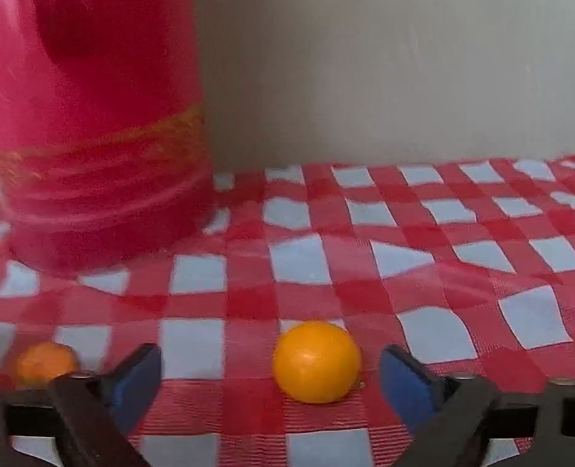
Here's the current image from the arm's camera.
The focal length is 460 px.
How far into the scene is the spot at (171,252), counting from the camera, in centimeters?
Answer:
about 26.8 cm
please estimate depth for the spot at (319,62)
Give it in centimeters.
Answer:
about 35.5 cm
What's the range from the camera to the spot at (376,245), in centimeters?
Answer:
about 25.4 cm
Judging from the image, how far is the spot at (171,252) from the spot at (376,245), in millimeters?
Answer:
about 120 mm
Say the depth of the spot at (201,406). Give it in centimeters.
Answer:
about 17.1 cm
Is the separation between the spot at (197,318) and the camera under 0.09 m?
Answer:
no
